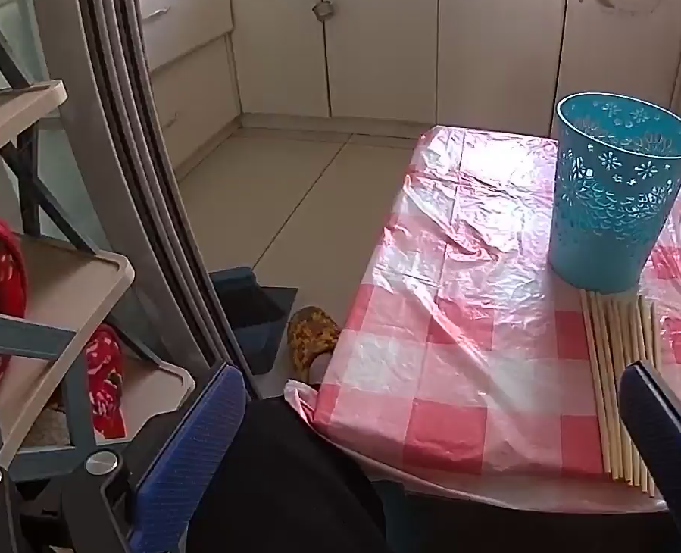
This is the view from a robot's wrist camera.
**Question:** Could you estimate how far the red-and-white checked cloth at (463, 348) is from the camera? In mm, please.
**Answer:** About 366 mm.

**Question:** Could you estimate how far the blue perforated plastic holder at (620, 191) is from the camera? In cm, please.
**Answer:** About 30.9 cm.

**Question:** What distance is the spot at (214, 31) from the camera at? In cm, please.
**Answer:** About 134.5 cm.

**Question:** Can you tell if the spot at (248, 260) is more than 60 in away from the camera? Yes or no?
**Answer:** No.

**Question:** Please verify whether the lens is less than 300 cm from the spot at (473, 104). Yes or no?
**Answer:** Yes.

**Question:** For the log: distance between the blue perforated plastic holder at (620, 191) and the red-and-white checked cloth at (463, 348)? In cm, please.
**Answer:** About 17.9 cm.

